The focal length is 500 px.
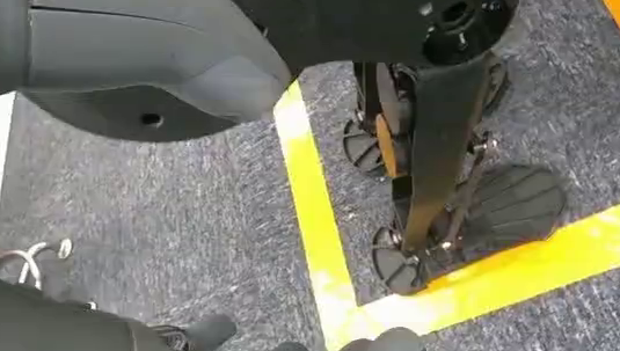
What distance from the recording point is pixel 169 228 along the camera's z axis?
100.5 centimetres

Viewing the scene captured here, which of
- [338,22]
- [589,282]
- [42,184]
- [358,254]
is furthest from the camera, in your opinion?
[42,184]

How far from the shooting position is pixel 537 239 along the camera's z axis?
615 mm

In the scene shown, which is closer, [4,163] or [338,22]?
[338,22]

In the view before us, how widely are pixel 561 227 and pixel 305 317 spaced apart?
1.239 feet

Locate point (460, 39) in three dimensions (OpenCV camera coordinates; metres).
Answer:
(0.090, -0.081, 0.311)

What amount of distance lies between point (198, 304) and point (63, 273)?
1.511ft

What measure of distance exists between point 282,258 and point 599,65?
524 millimetres

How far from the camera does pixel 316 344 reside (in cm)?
73.0

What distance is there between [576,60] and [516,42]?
89 mm

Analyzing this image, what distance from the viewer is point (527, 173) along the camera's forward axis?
0.65m

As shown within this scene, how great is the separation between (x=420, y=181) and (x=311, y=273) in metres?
0.37

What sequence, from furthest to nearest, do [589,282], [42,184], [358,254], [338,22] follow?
1. [42,184]
2. [358,254]
3. [589,282]
4. [338,22]

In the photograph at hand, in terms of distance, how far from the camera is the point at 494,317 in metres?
0.61

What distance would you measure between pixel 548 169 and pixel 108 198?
93.7 centimetres

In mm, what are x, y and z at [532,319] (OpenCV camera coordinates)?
(262, 170, 589)

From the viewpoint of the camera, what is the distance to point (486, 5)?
291 millimetres

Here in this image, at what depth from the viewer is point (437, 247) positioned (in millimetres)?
632

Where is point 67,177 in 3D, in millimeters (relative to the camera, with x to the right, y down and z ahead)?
(-642, 6, 1299)

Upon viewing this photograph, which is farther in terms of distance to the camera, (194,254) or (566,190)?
(194,254)

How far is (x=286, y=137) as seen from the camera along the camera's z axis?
92.0 centimetres

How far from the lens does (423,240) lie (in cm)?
60.8

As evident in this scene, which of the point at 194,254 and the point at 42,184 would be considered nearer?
the point at 194,254
